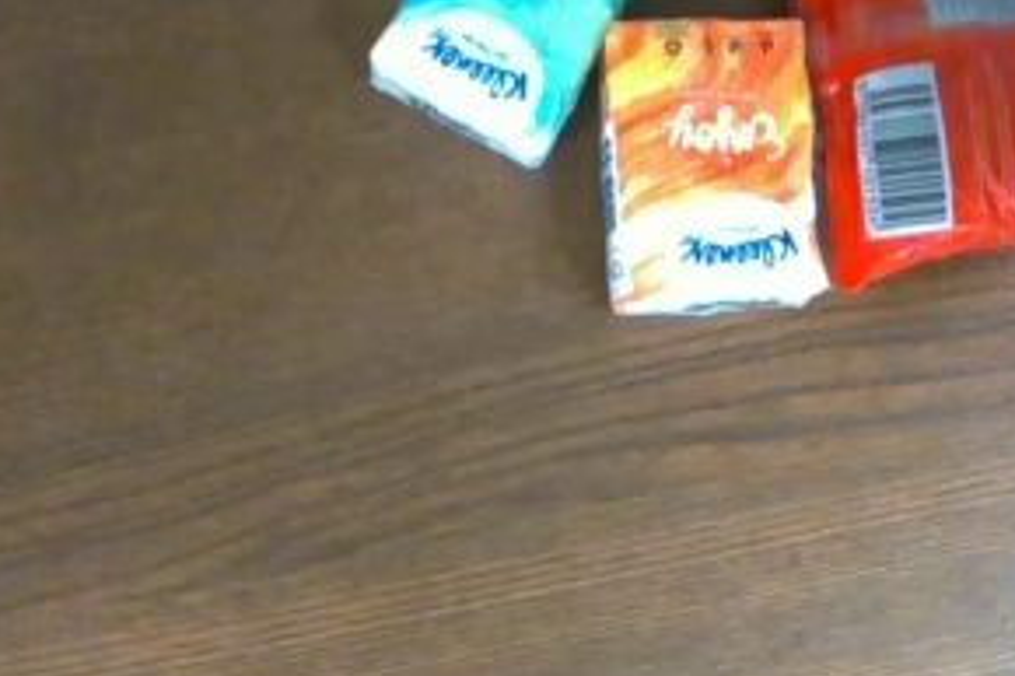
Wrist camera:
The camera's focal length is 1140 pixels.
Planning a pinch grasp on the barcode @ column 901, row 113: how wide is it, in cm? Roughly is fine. Something like 2 cm.
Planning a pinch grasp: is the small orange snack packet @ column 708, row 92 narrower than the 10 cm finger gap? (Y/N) Y
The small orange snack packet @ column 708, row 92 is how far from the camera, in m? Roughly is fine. Approximately 0.29 m.
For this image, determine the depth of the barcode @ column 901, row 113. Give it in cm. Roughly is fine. Close to 29 cm.
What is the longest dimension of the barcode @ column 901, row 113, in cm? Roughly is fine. It's about 4 cm long.
